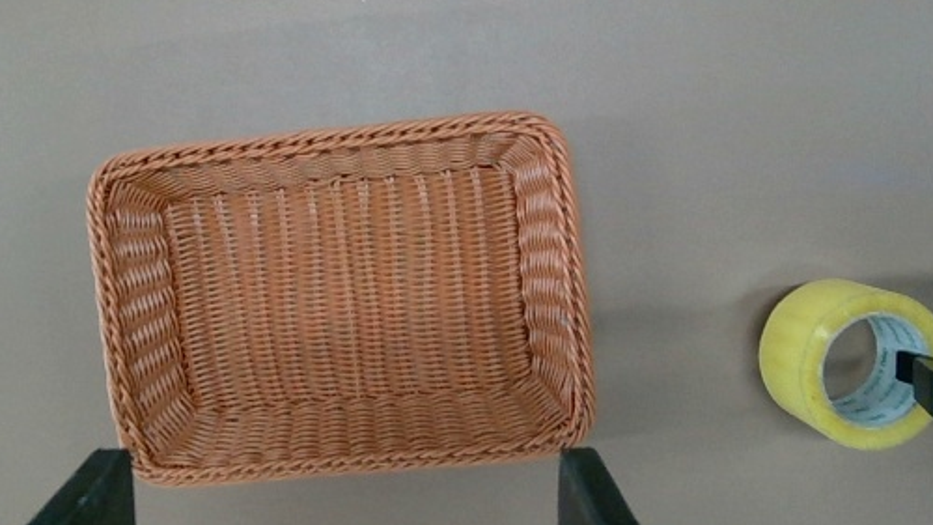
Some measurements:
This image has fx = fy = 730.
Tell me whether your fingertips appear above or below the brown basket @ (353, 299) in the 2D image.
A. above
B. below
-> B
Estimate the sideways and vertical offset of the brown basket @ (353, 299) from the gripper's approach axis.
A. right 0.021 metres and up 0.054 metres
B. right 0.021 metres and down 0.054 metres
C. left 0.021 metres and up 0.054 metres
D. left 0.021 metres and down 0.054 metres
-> D
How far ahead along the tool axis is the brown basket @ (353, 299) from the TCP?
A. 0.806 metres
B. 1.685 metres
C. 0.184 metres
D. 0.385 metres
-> D
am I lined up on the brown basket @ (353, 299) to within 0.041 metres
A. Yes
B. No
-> B
